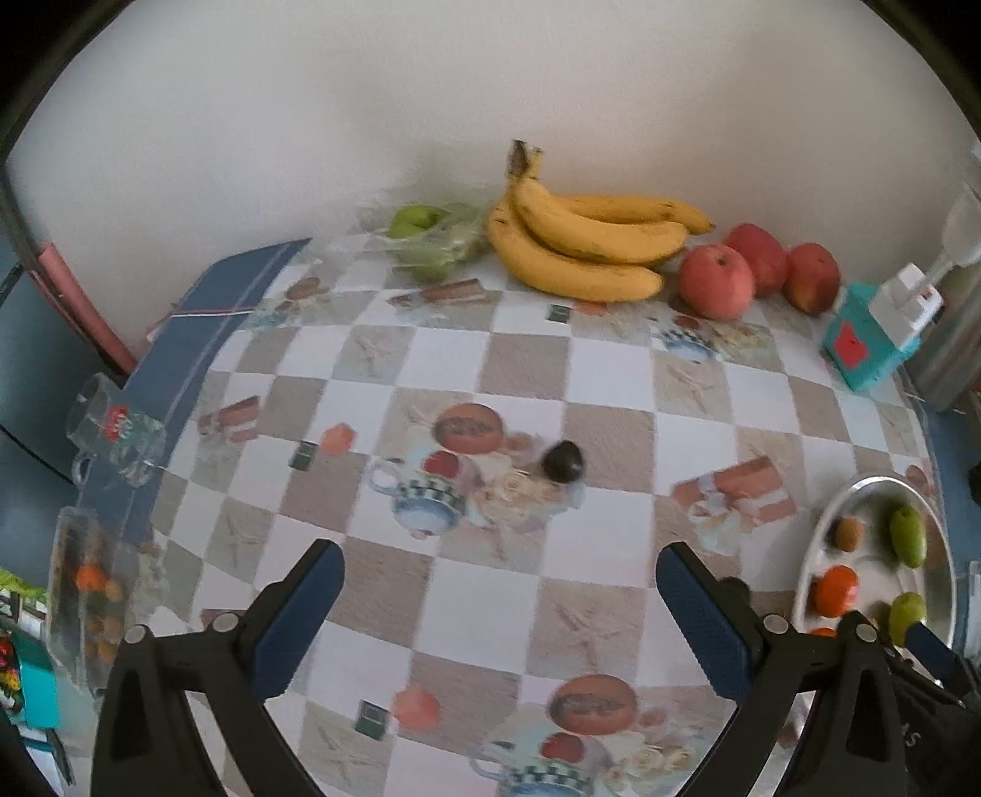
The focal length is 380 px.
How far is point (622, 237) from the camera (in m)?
0.276
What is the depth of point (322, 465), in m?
0.268
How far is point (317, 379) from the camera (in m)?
0.309
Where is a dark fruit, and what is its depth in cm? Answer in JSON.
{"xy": [563, 463], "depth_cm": 23.2}
